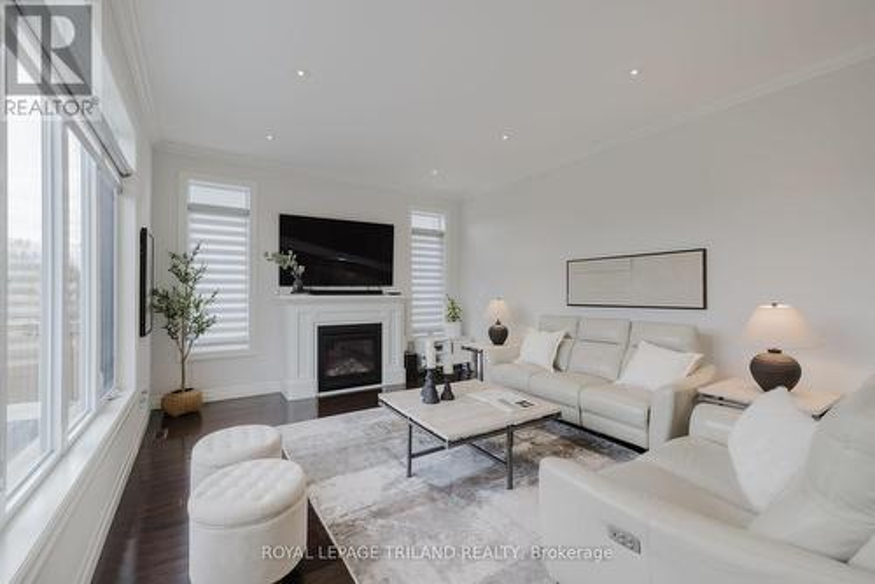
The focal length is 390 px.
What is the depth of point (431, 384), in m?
2.893
